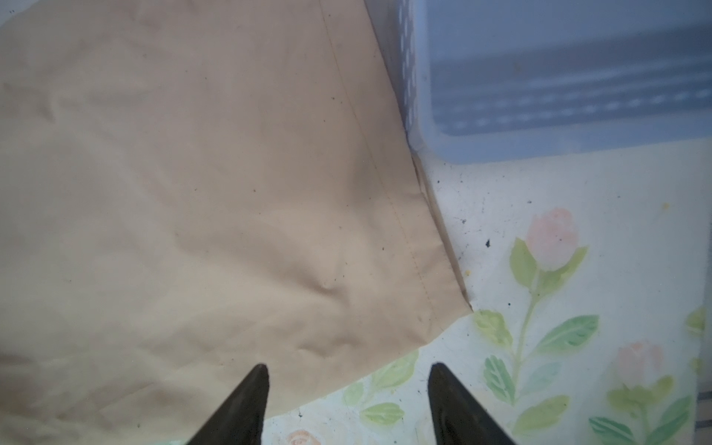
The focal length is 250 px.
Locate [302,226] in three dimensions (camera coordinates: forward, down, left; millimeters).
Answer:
(196, -6, 37)

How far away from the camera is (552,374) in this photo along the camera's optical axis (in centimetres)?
21.7

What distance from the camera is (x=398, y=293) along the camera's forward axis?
204 mm

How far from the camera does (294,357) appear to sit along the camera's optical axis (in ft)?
0.706

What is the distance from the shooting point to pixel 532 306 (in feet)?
0.679

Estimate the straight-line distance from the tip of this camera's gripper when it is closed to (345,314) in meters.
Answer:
0.114

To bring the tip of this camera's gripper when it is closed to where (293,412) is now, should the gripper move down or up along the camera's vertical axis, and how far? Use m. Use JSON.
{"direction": "down", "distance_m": 0.100}

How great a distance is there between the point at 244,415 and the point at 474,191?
0.192 meters

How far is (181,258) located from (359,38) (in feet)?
0.678

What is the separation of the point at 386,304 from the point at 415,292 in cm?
2.5

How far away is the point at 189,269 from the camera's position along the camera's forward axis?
0.663 feet

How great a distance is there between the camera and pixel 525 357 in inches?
8.44

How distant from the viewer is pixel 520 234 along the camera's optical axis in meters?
0.197

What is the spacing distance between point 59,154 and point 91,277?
0.093 meters

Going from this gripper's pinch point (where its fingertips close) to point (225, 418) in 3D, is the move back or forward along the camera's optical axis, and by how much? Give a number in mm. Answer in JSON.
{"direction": "back", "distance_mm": 27}

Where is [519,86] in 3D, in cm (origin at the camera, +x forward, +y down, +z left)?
(17.7, -9.9, -12.1)

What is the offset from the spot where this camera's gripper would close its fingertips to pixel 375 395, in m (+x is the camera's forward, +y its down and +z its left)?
(0.127, 0.083, -0.024)

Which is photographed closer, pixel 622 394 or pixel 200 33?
pixel 200 33

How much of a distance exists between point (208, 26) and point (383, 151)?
0.148m

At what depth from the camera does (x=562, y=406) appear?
0.222 metres

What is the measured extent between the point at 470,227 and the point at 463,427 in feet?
0.508

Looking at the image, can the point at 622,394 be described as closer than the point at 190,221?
No

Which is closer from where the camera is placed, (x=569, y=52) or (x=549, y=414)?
(x=569, y=52)

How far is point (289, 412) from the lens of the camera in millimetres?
226

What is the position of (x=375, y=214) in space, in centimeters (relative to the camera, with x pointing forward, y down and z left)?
(19.5, -1.5, -2.0)
